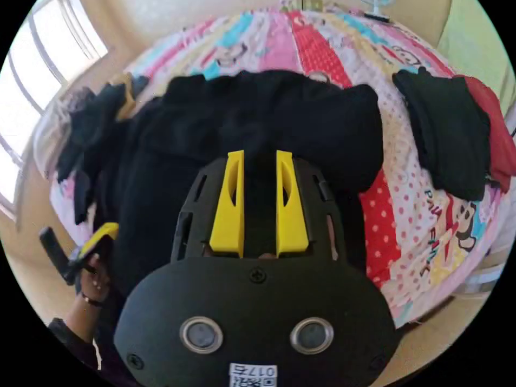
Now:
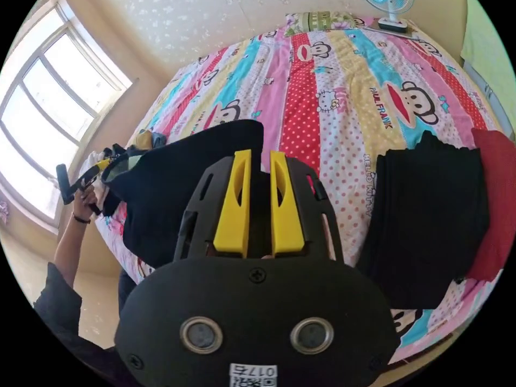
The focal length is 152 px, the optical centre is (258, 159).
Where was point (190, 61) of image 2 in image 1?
[173, 31]
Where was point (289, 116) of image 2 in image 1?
[303, 49]
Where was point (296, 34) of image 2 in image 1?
[290, 12]
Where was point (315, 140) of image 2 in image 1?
[335, 62]
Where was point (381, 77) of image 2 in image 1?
[373, 41]
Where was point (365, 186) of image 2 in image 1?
[391, 92]
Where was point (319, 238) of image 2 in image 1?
on the gripper
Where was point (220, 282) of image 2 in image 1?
on the gripper
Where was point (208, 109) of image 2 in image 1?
[204, 51]
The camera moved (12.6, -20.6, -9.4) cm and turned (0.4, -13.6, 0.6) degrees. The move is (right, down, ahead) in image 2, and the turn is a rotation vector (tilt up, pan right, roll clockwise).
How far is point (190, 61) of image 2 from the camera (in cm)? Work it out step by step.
Match in image 1: (173, 31)
Lens distortion: too large to triangulate
Depth by eye ≈ 130.5 cm
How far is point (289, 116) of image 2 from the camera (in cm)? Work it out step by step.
Match in image 1: (303, 49)
Lens distortion: too large to triangulate
Depth by eye ≈ 43.5 cm
